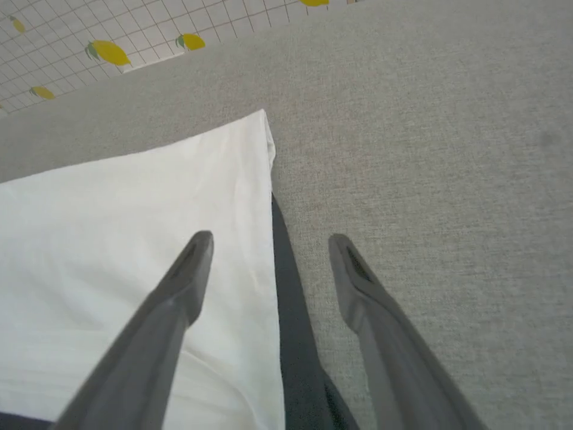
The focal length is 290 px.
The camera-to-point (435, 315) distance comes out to 129 mm.
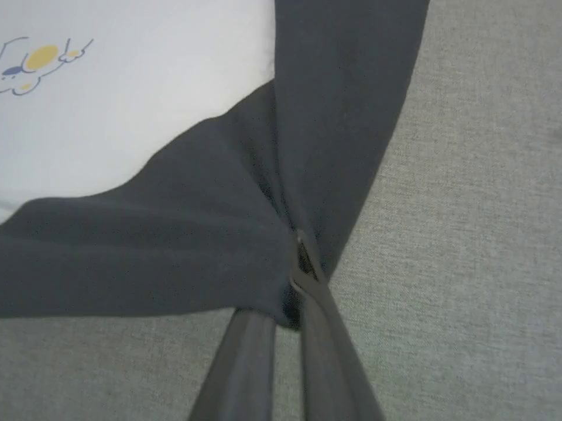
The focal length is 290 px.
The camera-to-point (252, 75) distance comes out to 169 mm.
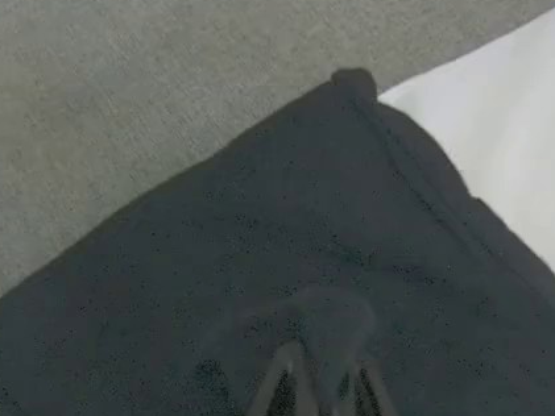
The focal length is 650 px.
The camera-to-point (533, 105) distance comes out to 190 mm.
